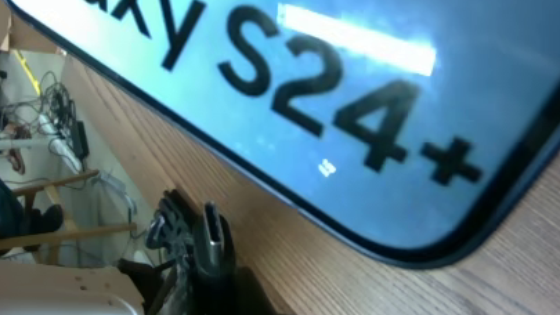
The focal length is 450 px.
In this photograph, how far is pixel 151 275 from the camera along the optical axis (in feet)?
1.41

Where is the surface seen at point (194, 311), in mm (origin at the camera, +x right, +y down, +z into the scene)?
(-14, 24, 72)

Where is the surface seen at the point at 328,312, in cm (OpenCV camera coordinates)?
(4.5, 15.2, 46.0)

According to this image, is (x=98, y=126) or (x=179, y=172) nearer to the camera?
(x=179, y=172)

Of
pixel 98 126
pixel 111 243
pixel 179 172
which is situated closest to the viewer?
pixel 179 172

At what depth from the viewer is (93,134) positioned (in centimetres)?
228.0

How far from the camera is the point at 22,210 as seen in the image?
1.95 metres

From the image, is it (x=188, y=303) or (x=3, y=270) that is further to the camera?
(x=3, y=270)

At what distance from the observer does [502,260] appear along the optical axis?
358 millimetres

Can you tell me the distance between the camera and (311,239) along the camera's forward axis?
466 mm

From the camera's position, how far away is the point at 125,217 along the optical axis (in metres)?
2.10

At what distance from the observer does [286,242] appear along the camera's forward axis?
1.596ft

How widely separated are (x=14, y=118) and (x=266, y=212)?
287.4cm

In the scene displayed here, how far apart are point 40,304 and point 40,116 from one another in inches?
103.40

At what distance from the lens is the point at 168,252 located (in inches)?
22.50

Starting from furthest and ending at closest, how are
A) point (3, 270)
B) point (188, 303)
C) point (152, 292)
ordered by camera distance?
point (152, 292) → point (3, 270) → point (188, 303)

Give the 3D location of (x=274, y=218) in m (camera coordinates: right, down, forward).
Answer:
(-0.008, 0.066, 0.495)

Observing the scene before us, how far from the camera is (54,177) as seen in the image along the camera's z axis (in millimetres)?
2456

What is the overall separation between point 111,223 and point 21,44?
158.5cm

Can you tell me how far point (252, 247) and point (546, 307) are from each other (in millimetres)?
280

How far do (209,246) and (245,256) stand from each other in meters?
0.46

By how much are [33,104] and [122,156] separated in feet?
7.72
